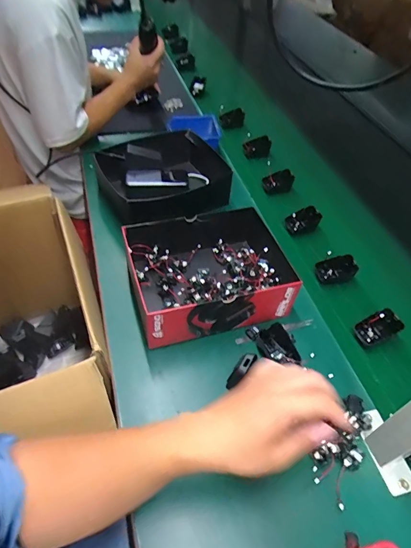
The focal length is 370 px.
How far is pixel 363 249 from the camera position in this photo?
2.957ft

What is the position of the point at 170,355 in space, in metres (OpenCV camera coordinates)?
(-0.053, 0.124, 0.561)

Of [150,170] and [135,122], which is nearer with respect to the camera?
[150,170]

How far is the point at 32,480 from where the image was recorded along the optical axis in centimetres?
35.8

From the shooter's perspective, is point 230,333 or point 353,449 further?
point 230,333

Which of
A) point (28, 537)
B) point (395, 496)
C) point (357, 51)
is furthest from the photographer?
point (357, 51)

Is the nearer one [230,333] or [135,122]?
[230,333]

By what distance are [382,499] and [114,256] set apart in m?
0.532

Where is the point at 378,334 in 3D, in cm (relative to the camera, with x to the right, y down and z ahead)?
(27.7, 9.7, 58.9)

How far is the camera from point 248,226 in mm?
675

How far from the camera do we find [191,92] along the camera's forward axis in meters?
1.041

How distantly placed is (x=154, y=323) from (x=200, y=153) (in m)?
0.442

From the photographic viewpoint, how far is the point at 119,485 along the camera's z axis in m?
0.356

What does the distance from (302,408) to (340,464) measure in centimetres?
17.5

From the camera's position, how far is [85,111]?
768 millimetres

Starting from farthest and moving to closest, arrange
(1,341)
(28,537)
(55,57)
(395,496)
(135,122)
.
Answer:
(135,122), (1,341), (55,57), (395,496), (28,537)

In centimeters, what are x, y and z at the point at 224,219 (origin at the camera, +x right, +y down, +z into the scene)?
(3.3, -9.6, 64.5)

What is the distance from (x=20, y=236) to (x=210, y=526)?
59.5 cm

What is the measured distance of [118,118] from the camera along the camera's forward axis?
0.862 meters

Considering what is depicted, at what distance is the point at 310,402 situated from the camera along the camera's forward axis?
1.146 ft

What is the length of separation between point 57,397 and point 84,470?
113 mm

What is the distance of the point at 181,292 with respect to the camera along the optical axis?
59.2cm

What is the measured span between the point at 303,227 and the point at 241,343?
290 mm
